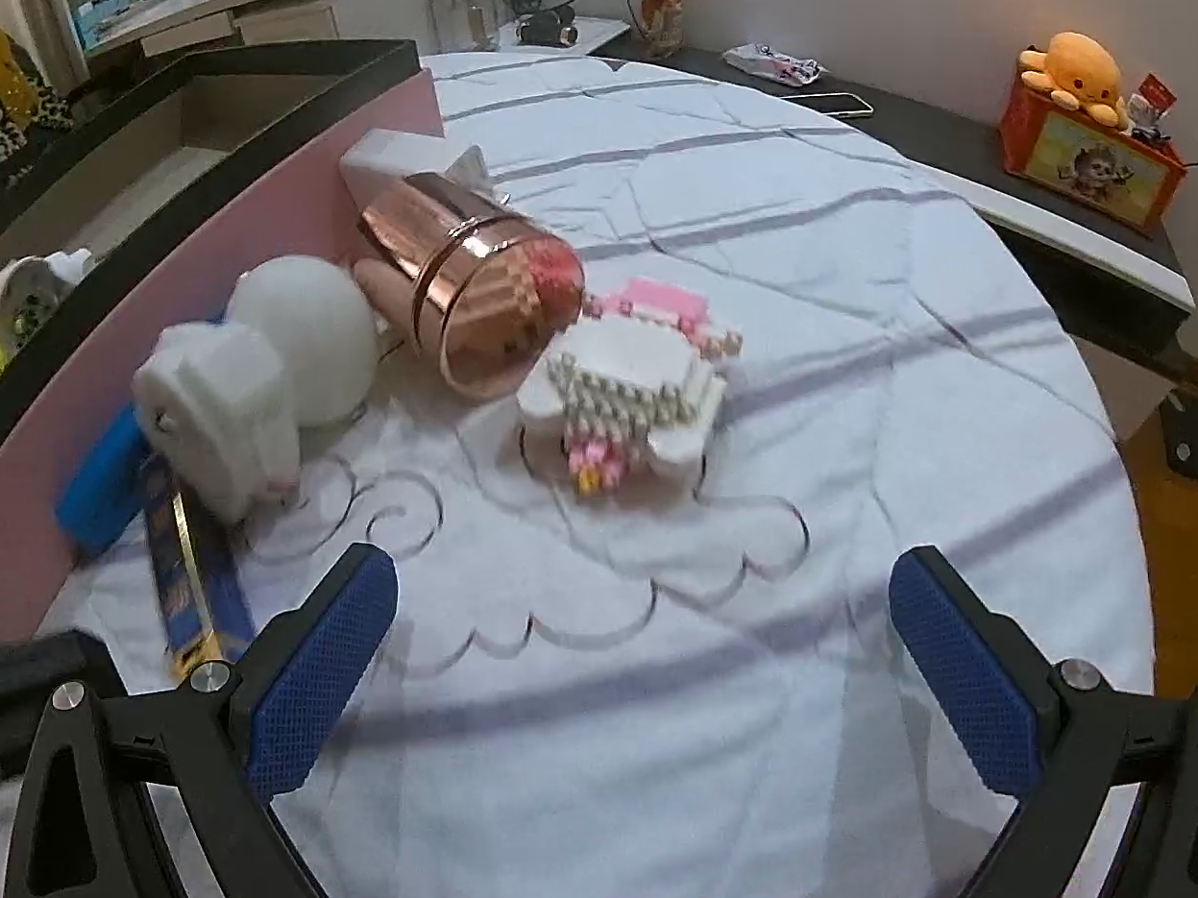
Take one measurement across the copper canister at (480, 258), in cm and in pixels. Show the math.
True size ≈ 3.9 cm
Edge pixels: (405, 334), (522, 217)
Size in the image = √((522 − 405)² + (334 − 217)²) = 165 px
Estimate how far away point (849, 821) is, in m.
0.08
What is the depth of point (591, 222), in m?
0.19
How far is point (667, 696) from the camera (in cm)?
10.1
